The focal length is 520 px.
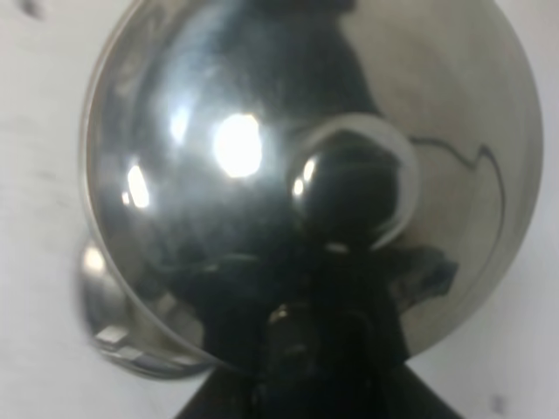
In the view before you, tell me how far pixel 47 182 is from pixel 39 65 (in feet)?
0.183

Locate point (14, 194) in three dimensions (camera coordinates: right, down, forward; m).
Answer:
(-0.125, -0.009, 0.252)

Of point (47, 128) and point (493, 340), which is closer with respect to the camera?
point (47, 128)

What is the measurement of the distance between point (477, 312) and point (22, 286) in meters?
0.263

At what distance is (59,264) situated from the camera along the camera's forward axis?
259 millimetres

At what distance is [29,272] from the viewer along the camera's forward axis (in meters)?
0.255

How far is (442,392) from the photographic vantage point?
0.329 m

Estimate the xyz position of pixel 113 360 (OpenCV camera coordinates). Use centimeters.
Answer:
(-8.4, 7.5, 26.8)

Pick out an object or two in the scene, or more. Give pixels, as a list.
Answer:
- teapot (219, 140)

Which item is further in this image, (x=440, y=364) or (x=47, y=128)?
(x=440, y=364)

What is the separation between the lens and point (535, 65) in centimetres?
34.6

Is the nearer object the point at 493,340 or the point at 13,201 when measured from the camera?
the point at 13,201

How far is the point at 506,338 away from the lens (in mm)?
344

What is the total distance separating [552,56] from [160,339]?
1.000ft

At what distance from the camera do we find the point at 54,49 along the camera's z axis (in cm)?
25.5

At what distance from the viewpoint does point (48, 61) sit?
0.255 meters

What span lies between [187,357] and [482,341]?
0.188 metres

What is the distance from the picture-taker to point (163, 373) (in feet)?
0.904
